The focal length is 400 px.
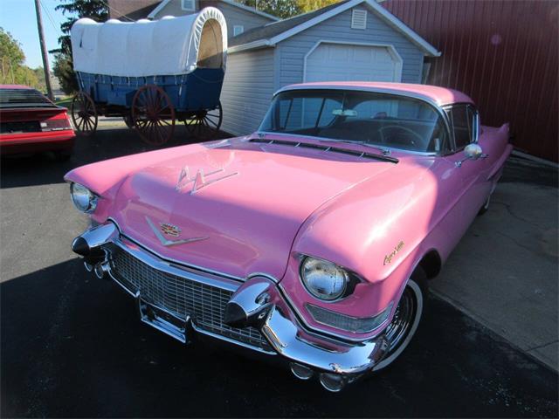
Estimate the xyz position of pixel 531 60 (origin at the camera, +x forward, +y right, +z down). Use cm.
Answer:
(842, 527, -312)

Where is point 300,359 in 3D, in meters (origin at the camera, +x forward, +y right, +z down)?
(1.74, 0.09, 0.65)

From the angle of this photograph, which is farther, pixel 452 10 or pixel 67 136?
pixel 452 10

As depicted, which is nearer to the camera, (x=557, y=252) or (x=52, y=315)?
(x=52, y=315)

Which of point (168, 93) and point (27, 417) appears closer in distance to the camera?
point (27, 417)

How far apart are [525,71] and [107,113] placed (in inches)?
391

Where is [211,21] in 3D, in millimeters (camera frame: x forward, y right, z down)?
(9172, -1543, -4291)

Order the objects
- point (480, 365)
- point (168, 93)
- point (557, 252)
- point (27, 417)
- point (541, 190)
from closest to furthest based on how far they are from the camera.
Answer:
1. point (27, 417)
2. point (480, 365)
3. point (557, 252)
4. point (541, 190)
5. point (168, 93)

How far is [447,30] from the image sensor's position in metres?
10.4

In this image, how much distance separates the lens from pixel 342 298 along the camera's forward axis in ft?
5.59

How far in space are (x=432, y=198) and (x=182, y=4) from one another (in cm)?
2110

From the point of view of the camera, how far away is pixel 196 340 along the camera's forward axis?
6.97ft

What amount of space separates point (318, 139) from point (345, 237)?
1653 millimetres

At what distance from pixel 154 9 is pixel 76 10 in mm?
14971

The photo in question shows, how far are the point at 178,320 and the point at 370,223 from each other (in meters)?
1.13

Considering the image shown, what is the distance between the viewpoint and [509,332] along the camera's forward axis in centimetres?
277

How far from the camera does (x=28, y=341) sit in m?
2.55

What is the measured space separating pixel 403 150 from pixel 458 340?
4.46 ft

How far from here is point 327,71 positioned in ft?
30.8

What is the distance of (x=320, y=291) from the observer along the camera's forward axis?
172 centimetres

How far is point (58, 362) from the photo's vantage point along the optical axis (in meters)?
2.37

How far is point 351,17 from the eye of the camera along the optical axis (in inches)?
361

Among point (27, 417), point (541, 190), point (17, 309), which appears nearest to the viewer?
point (27, 417)
